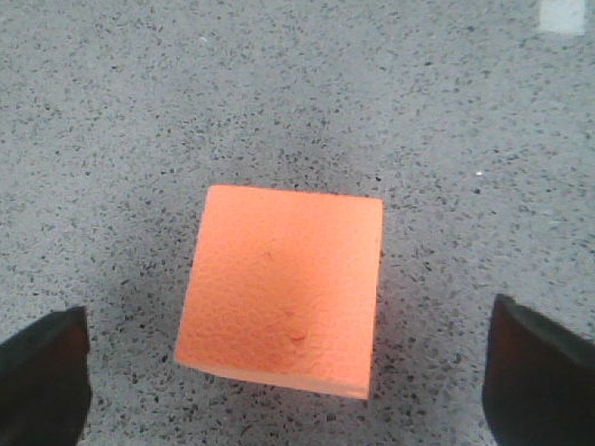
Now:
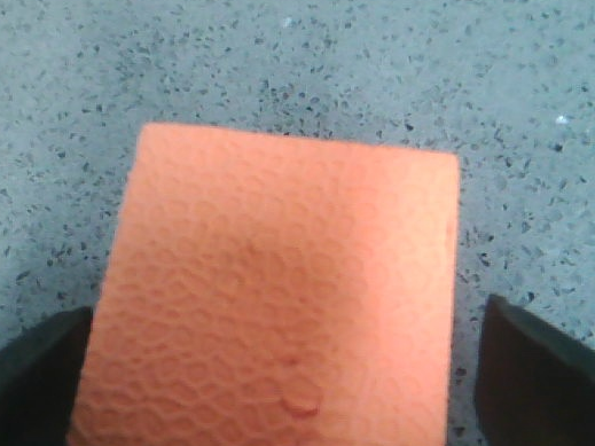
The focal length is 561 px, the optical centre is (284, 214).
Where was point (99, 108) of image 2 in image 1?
[171, 171]
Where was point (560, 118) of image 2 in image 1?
[479, 171]
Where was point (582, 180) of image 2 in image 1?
[493, 212]
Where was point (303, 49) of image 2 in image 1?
[307, 128]
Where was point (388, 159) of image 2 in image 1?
[343, 204]
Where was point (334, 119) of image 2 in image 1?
[328, 175]
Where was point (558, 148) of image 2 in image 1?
[478, 191]
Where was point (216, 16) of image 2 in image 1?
[248, 107]
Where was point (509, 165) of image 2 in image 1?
[444, 203]
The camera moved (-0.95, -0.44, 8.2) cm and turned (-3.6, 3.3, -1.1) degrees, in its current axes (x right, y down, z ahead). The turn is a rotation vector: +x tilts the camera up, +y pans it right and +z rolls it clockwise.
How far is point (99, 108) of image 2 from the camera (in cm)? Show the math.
Same point in image 1: (171, 171)
Lens distortion: small
Without the rotation = (171, 171) rotated by (3.6, -3.3, 1.1) degrees = (137, 132)
Parallax in x = 137 − 99 = 38 px
Pixels from centre = 137 − 284 = -147 px
Depth = (focal length × move right − pixels from centre × move ahead) / parallax = (561 × (-0.95) − (-147) × 8.2) / 38 = (-532.95 − (-1205.4)) / 38 = 672.45 / 38 = 17.7 cm
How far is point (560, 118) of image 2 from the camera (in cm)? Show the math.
Same point in image 1: (479, 171)
Lens distortion: small
Without the rotation = (479, 171) rotated by (3.6, -3.3, 1.1) degrees = (446, 140)
Parallax in x = 446 − 560 = -114 px
Pixels from centre = 446 − 284 = 162 px
Depth = (focal length × move right − pixels from centre × move ahead) / parallax = (561 × (-0.95) − 162 × 8.2) / (-114) = (-532.95 − 1328.4) / (-114) = -1861.35 / (-114) = 16.3 cm
